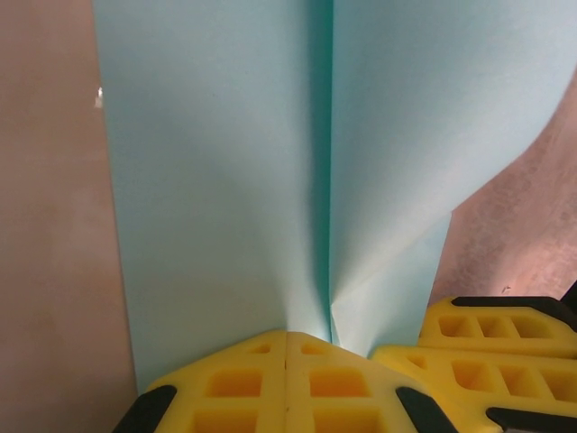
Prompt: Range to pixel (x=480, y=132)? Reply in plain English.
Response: The photo places pixel (x=480, y=132) at a depth of 3.2 inches.

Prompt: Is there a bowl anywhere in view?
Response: No, there is no bowl in view.

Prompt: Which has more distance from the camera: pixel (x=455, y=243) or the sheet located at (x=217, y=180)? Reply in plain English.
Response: When the sheet located at (x=217, y=180) and pixel (x=455, y=243) are compared by camera distance, the farther is pixel (x=455, y=243).

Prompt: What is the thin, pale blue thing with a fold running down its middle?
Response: A sheet of paper

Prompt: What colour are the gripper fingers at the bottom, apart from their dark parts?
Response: Yellow

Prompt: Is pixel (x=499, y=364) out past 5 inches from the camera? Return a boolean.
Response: False

